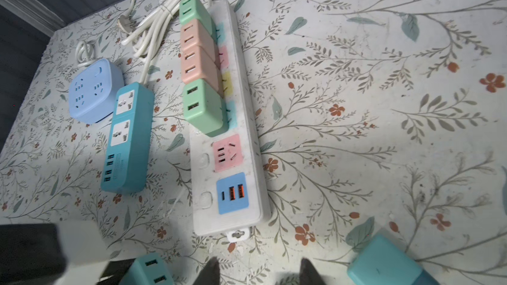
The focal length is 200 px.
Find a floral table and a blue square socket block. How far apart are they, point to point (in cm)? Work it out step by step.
Floral table: pixel (420, 103), depth: about 19.3 cm
Blue square socket block: pixel (93, 91), depth: about 35.6 cm
Gap across the image: about 44.6 cm
Depth gap = 35.6 - 19.3 = 16.3 cm
Straight-line distance = sqrt(gap across the image^2 + depth gap^2) = sqrt(44.6^2 + 16.3^2) = 47.5 cm
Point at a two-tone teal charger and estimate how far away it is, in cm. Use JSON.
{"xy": [394, 281], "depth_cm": 14.3}
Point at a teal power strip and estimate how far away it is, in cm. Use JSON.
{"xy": [126, 153], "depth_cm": 28.1}
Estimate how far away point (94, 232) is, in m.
0.119
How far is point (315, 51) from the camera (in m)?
0.253
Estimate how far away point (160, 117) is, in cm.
32.4
